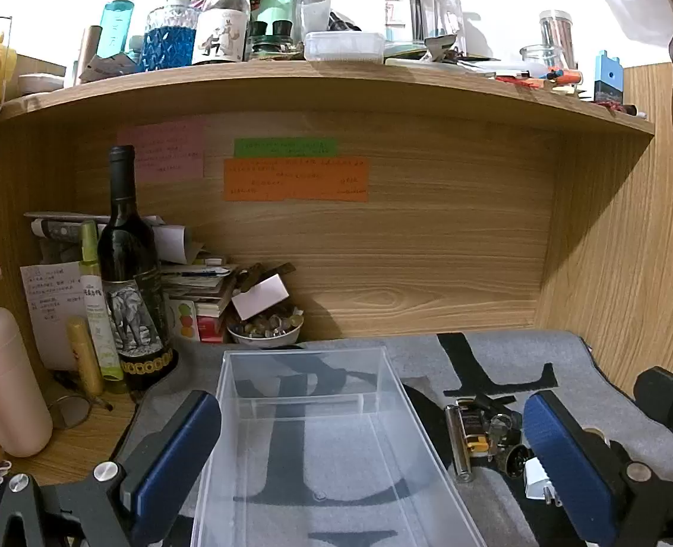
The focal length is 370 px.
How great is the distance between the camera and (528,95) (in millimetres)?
282

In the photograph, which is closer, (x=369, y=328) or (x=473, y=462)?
(x=473, y=462)

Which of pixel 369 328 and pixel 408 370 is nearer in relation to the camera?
pixel 408 370

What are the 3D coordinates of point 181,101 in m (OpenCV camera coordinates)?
(-0.176, -0.192, 0.349)

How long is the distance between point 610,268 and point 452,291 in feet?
0.856

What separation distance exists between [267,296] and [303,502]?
0.276 meters

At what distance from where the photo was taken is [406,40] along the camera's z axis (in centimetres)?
41.9

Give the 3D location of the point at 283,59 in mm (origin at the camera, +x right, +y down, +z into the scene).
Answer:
(-50, -185, 276)

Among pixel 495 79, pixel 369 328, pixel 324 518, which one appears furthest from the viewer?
pixel 369 328

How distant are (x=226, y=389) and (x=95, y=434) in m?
0.193

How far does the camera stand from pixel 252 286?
468 mm

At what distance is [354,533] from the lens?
0.754 feet

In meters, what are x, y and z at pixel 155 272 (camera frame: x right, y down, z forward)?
(-0.195, -0.002, 0.358)

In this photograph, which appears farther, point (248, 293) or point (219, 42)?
point (248, 293)

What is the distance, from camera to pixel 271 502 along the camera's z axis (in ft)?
0.843

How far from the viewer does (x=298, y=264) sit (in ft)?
1.794

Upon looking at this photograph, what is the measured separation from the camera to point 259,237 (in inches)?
20.87

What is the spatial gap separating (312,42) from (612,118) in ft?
1.060

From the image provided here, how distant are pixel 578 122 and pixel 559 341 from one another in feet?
1.046

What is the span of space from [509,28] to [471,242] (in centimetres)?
38.6

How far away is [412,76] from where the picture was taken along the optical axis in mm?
275

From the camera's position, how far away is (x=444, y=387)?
0.421 metres

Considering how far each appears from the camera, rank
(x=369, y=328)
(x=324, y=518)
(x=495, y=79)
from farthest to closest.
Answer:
(x=369, y=328)
(x=495, y=79)
(x=324, y=518)
